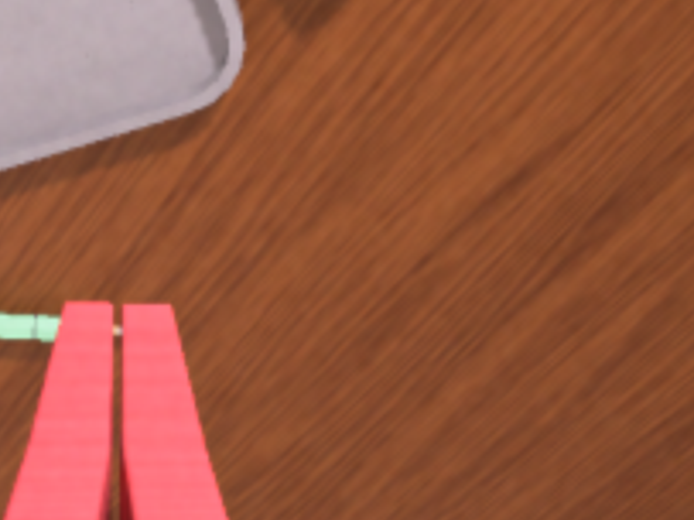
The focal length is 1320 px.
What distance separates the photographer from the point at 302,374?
54.2 cm

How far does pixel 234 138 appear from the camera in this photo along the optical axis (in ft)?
1.565

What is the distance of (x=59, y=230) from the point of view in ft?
1.614

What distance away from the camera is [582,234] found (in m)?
0.515

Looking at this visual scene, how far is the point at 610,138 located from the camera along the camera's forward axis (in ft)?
1.616
